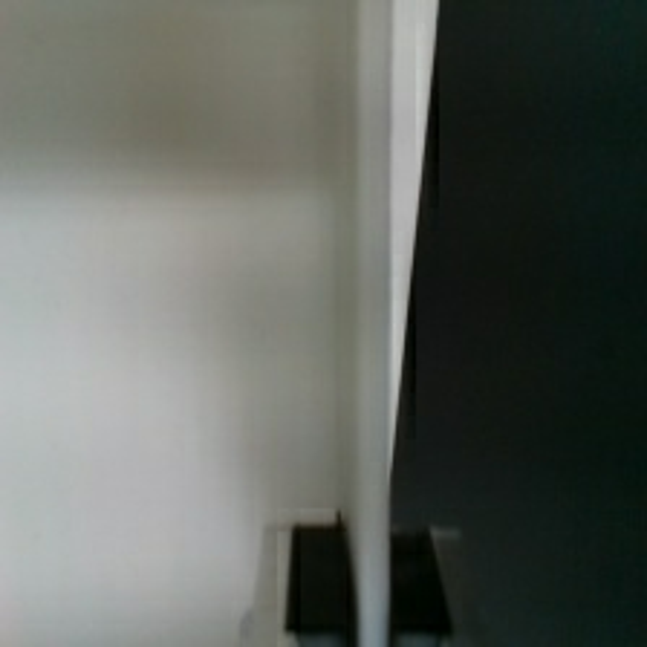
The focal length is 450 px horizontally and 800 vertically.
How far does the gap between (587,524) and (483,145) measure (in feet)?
0.349

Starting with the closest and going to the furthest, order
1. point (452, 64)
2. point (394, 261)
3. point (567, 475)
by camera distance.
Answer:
point (394, 261), point (452, 64), point (567, 475)

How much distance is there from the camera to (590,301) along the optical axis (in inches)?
7.46

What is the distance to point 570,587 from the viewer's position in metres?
0.205

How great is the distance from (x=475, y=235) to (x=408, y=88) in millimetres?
59

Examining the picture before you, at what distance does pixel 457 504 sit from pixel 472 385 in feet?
0.099

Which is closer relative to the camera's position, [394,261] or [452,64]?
[394,261]

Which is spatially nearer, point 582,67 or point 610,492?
point 582,67

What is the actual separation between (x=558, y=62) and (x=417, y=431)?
98 mm

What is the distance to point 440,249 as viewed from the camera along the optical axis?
0.592 feet

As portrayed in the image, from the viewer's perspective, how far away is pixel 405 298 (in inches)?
5.36

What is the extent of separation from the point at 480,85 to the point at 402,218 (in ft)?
0.211

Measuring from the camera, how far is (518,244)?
184mm

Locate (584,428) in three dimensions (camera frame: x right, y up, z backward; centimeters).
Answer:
(11.0, -2.7, -19.6)

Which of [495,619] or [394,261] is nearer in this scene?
[394,261]

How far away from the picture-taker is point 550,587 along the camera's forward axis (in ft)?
0.670

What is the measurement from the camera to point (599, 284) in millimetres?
189

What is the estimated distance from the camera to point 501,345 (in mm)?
188

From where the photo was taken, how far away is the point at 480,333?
0.610ft

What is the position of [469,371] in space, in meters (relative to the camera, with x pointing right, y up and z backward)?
(0.058, -0.012, -0.188)

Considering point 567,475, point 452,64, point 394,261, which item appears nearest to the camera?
point 394,261

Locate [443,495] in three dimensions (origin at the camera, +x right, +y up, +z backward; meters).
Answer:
(0.049, -0.042, -0.194)

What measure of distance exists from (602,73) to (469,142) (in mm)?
55
